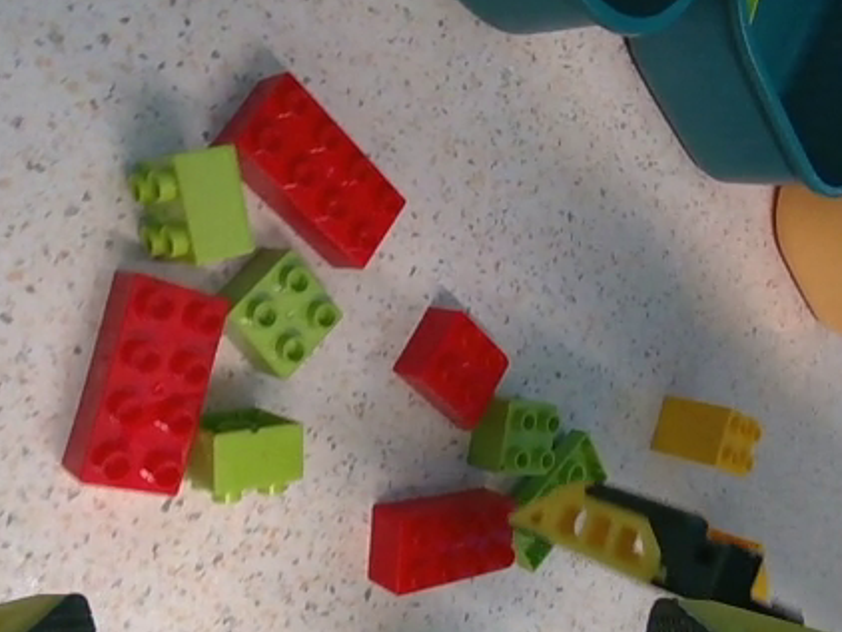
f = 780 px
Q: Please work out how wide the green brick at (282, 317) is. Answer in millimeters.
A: 35 mm
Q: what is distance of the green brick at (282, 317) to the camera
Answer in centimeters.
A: 25.3 cm
